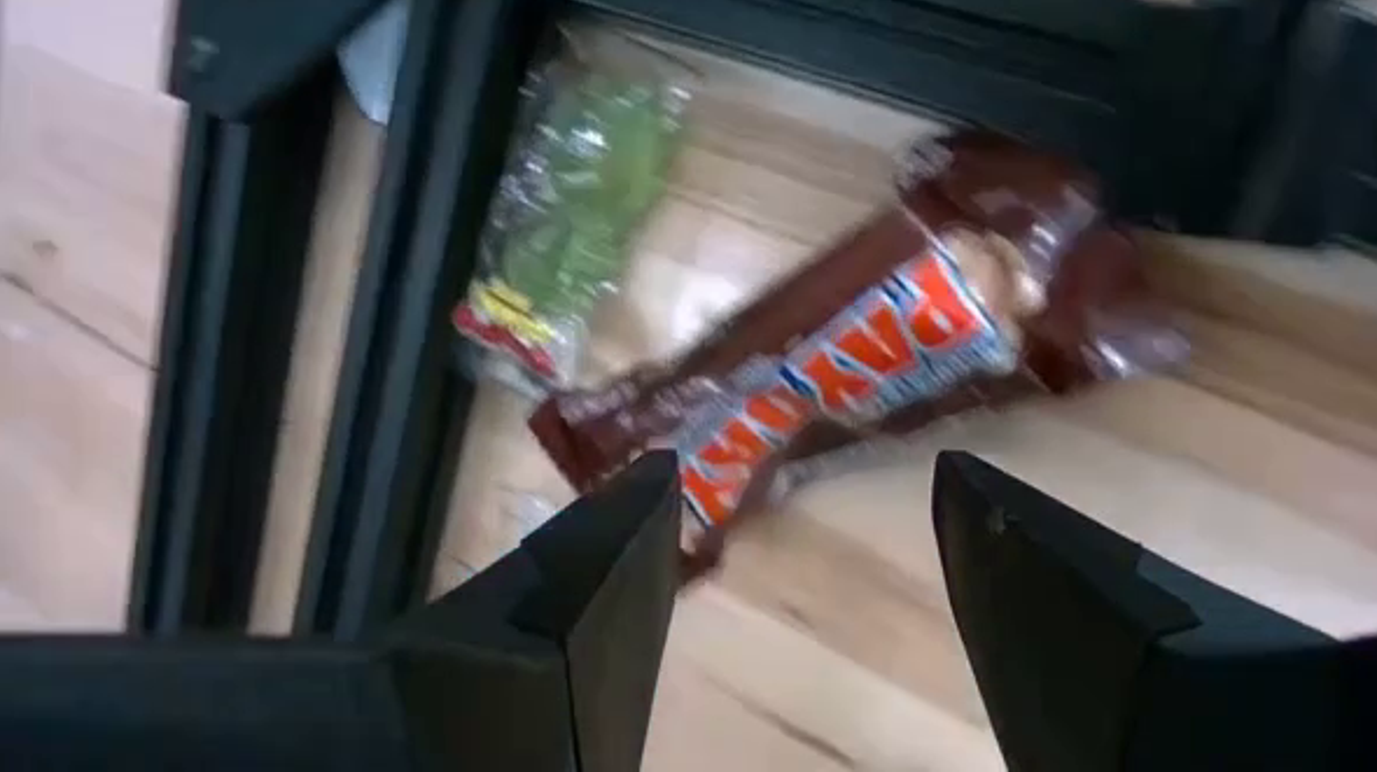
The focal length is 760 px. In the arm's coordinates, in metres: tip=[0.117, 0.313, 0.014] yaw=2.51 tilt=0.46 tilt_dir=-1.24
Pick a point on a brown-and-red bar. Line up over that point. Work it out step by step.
Brown-and-red bar: at (848, 376)
Where the gripper would land: (848, 463)
Error right in the image: about 0.002 m
Error up in the image: about 0.016 m
Image right, in the arm's axes = (cos(yaw), sin(yaw)) = (cos(2.51), sin(2.51)) = (-0.807, 0.590)
Image up, in the arm's axes = (-sin(yaw), cos(yaw)) = (-0.590, -0.807)
Move = error right * image right + error up * image up = 0.002 * (-0.807, 0.590) + 0.016 * (-0.590, -0.807) = (-0.011, -0.012) m
Goal = tip + move = (0.117, 0.313) + (-0.011, -0.012) = (0.106, 0.301) m
Length of the move = sqrt((-0.011)^2 + (-0.012)^2) = 0.016 m
Lined up to begin with (within 0.02 m)? 0.016 < 0.02, so yes
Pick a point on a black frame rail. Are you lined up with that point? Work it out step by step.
Black frame rail: at (253, 332)
Where the gripper would land: (848, 463)
Error right in the image: about -0.136 m
Error up in the image: about 0.020 m
Image right, in the arm's axes = (cos(yaw), sin(yaw)) = (cos(2.51), sin(2.51)) = (-0.807, 0.590)
Image up, in the arm's axes = (-sin(yaw), cos(yaw)) = (-0.590, -0.807)
Move = error right * image right + error up * image up = -0.136 * (-0.807, 0.590) + 0.020 * (-0.590, -0.807) = (0.098, -0.096) m
Goal = tip + move = (0.117, 0.313) + (0.098, -0.096) = (0.215, 0.217) m
Length of the move = sqrt(0.098^2 + (-0.096)^2) = 0.137 m
Lined up (within 0.02 m)? 0.137 >= 0.02, so no
